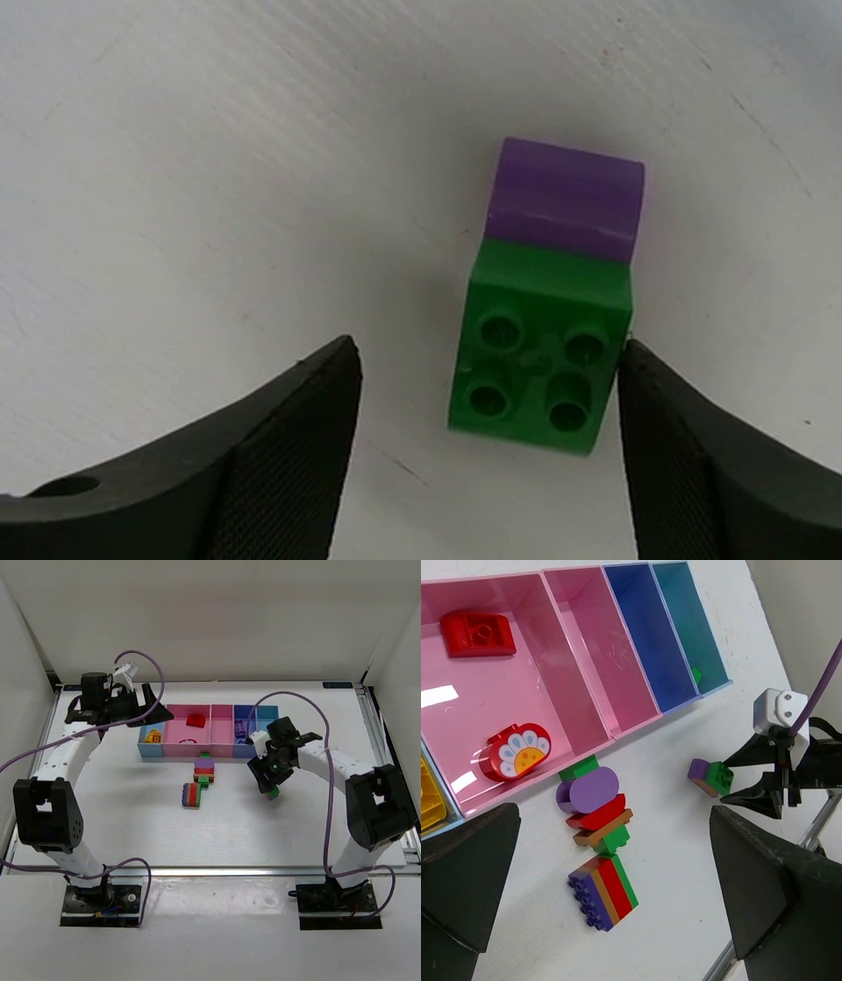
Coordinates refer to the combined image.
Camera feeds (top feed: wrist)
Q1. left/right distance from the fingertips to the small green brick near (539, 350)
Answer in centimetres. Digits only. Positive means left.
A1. -1.0

